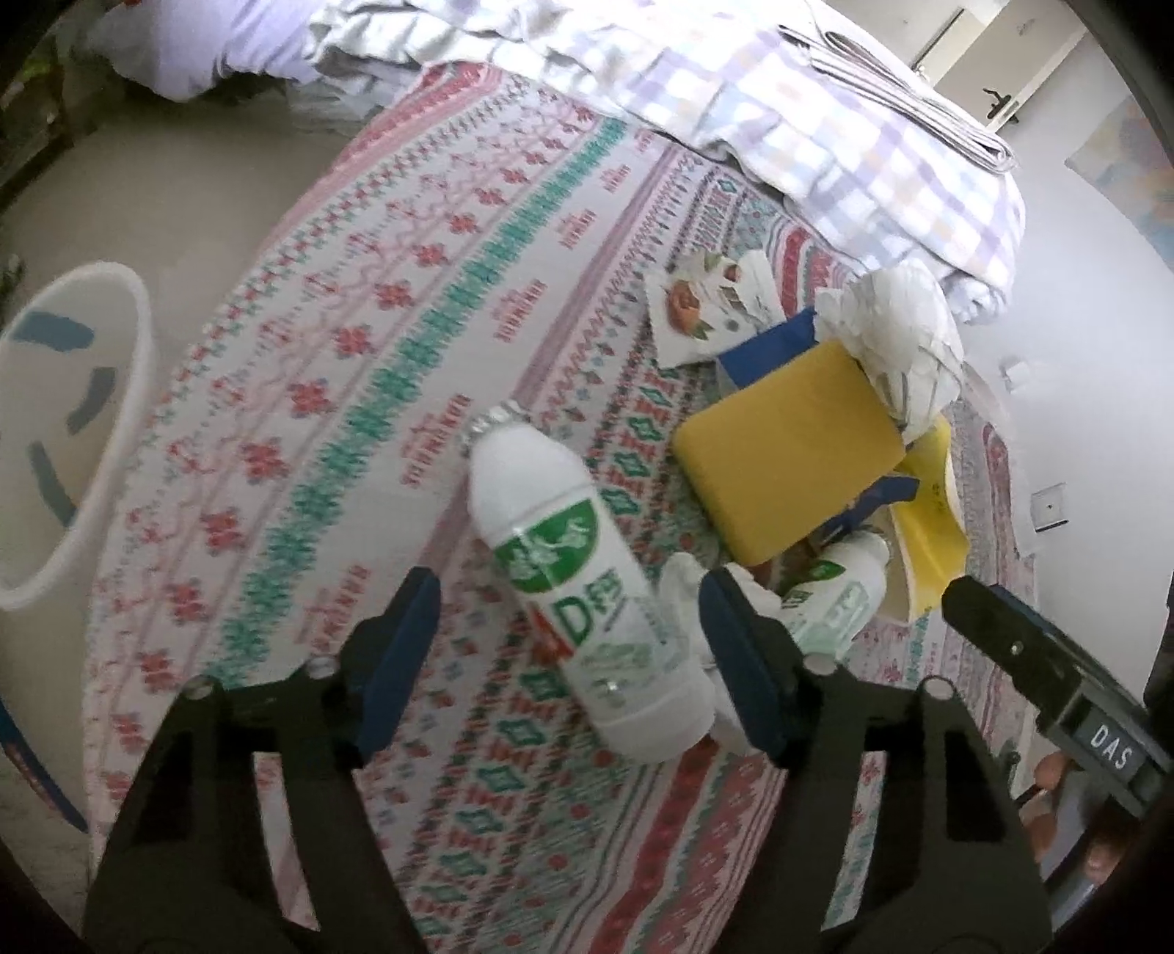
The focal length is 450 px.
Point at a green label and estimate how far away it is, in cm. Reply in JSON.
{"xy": [556, 548], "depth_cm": 11.6}
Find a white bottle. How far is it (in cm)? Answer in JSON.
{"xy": [585, 594], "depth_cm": 11.3}
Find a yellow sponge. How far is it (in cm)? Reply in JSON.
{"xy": [780, 455], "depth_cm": 14.8}
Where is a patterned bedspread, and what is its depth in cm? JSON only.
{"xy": [467, 260], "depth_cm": 18.3}
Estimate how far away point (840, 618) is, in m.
0.14
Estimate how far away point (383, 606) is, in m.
0.12
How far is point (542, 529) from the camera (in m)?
0.12
